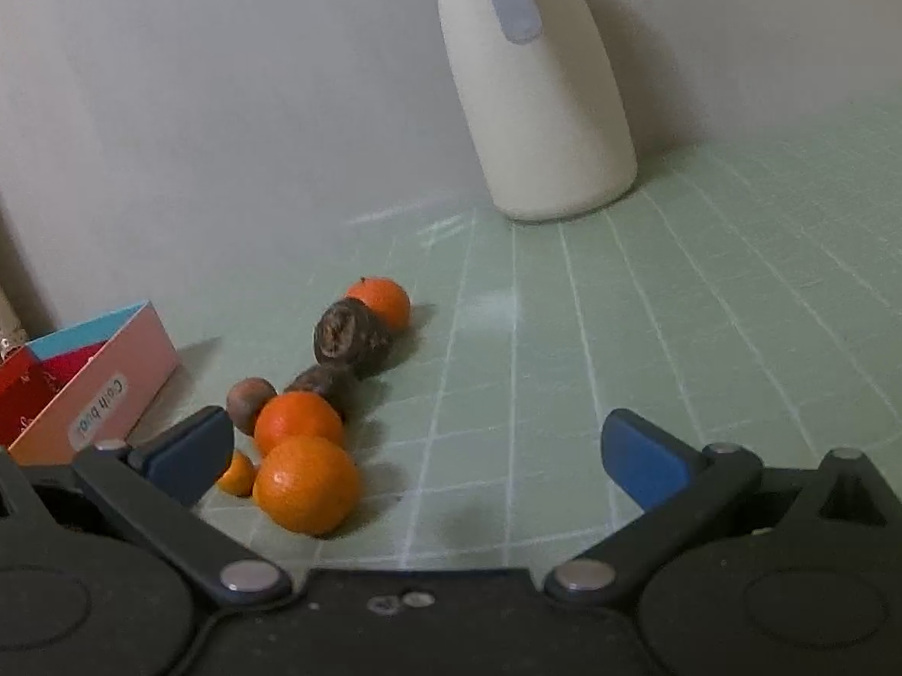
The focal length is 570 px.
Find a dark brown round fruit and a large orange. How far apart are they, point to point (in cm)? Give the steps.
Dark brown round fruit: pixel (350, 337), depth: about 29.9 cm
Large orange: pixel (308, 485), depth: about 18.8 cm
Offset across the image: about 4.2 cm
Depth offset = 29.9 - 18.8 = 11.1 cm
Total distance = sqrt(offset across the image^2 + depth offset^2) = sqrt(4.2^2 + 11.1^2) = 11.9 cm
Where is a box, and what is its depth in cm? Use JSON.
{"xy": [79, 385], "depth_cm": 30.7}
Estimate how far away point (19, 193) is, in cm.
67.9
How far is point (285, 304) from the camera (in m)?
0.471
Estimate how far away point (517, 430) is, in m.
0.223
